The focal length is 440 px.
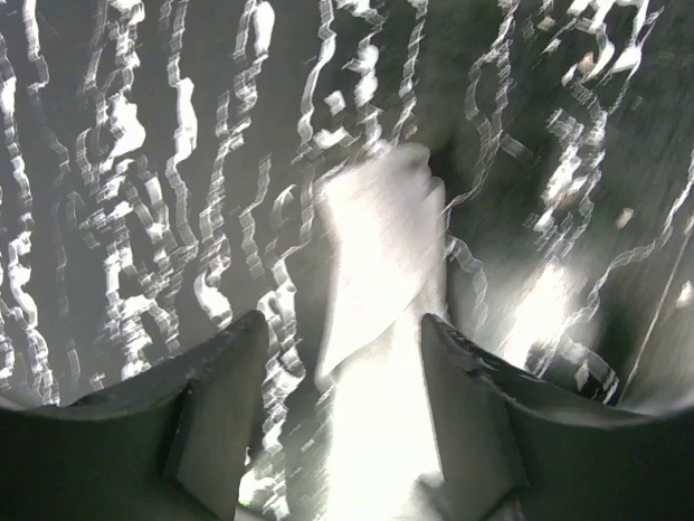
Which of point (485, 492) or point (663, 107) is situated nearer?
point (485, 492)

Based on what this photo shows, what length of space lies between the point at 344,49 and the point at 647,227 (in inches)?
7.34

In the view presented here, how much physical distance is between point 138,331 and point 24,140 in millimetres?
184

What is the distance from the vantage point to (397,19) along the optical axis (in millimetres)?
234

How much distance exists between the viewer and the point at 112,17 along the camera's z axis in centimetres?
29.9

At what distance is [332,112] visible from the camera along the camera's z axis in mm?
259

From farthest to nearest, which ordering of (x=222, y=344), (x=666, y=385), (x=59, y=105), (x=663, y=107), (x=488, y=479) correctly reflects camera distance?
(x=59, y=105), (x=666, y=385), (x=663, y=107), (x=222, y=344), (x=488, y=479)

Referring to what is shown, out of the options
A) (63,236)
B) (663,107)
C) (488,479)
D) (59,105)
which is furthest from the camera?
(63,236)

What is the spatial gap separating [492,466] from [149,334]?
35.2 cm

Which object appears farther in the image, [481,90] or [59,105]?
[59,105]

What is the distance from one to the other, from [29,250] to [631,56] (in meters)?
0.468

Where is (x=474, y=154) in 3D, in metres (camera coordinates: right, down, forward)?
(0.069, -0.057, 0.237)

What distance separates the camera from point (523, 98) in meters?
0.222

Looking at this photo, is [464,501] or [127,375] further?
[127,375]

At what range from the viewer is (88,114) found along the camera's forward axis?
328mm

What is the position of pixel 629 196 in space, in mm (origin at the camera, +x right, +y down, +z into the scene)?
(141, -32, 215)

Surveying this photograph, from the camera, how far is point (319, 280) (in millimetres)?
290

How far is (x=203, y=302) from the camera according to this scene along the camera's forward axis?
331 millimetres

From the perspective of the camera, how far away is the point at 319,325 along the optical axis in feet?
0.980

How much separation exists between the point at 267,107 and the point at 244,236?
0.285 ft

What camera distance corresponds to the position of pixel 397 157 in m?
0.237

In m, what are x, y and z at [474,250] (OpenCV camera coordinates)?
(0.073, -0.005, 0.249)

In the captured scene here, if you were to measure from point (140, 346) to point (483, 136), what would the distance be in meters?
0.316
